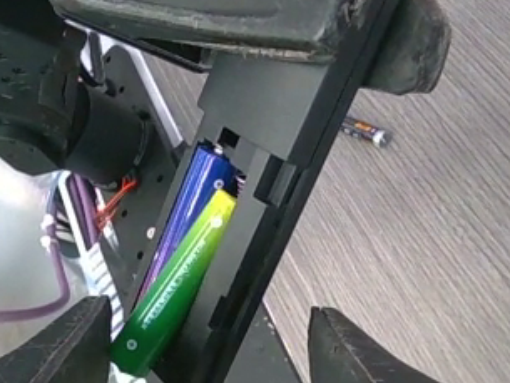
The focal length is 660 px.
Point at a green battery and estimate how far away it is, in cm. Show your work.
Pixel: (159, 315)
Edge pixels: (123, 369), (235, 201)
Size in pixels = sqrt((235 - 123)**2 + (369 - 201)**2) = 202 px
Real size ~ 4.3 cm
Distance from the camera = focal length * real size / size in pixels = 660 * 4.3 / 202 = 14.0 cm
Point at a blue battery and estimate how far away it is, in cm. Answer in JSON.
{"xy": [211, 173], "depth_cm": 13.9}
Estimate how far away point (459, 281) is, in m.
0.32
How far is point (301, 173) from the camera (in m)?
0.12
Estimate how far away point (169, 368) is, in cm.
14.1
